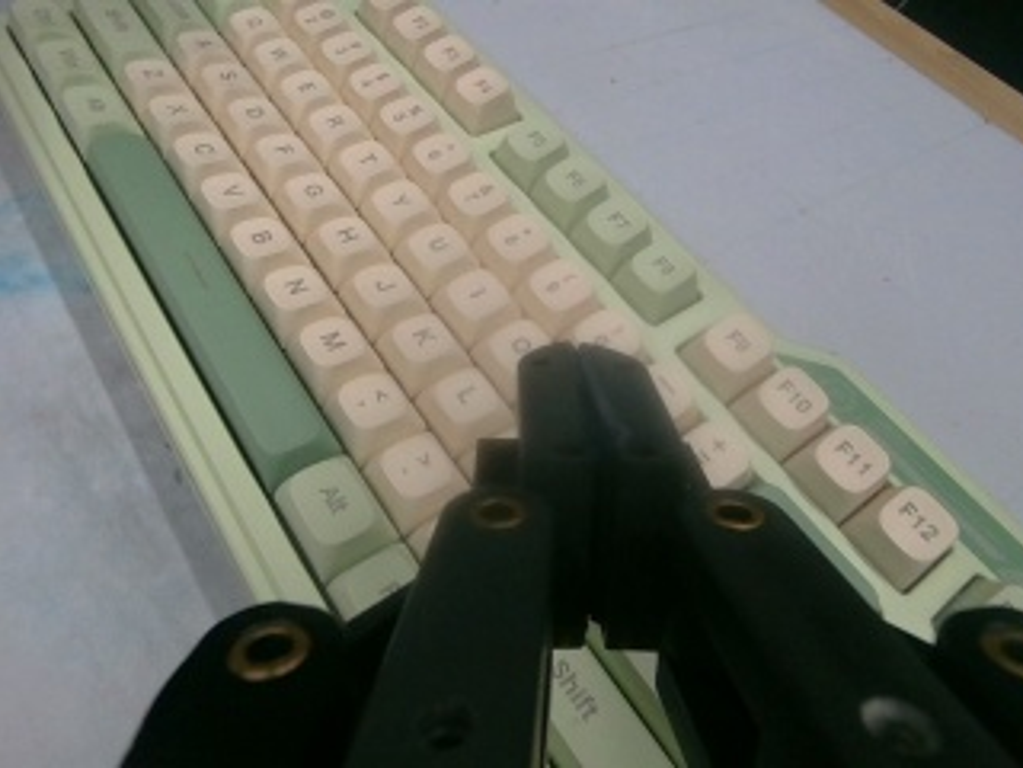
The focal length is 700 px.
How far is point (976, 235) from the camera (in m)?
0.285
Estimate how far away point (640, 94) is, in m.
0.300
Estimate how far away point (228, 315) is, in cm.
16.3
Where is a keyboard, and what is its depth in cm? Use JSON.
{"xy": [350, 225], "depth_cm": 18.3}
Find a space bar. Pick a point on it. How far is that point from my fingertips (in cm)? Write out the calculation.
Where the fingertips would meet: at (574, 424), depth ≈ 11.2 cm
Space bar: at (273, 417), depth ≈ 15.0 cm
Forward = object depth - fingertip depth = 15.0 - 11.2 = 3.8 cm
Right of the fingertips ≈ -6.2 cm
Down from the fingertips ≈ 0.1 cm
Distance = √(forward² + right² + down²) = √(3.8² + (-6.2)² + 0.1²) = 7.3 cm
